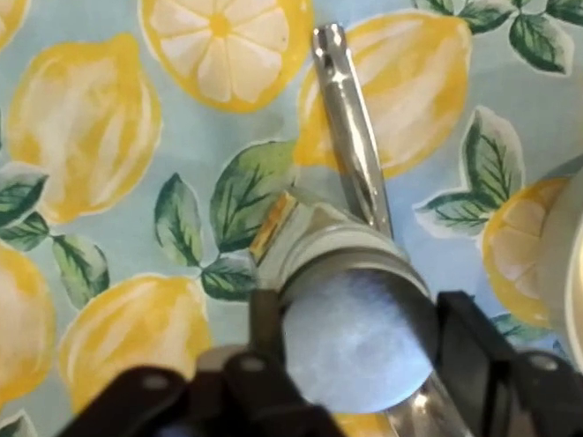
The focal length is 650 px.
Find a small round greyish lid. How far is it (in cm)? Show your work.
Position in the image: (358, 360)
Edge pixels: (354, 270), (359, 412)
Span in the image = √((359 − 354)² + (412 − 270)²) = 142 px
Physical span ≈ 3.9 cm
Depth = focal length × physical span ÷ span in the image = 650 × 3.9 ÷ 142 = 17.9 cm
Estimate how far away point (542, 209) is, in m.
0.30
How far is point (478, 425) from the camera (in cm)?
13.9
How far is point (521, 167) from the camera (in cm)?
30.1
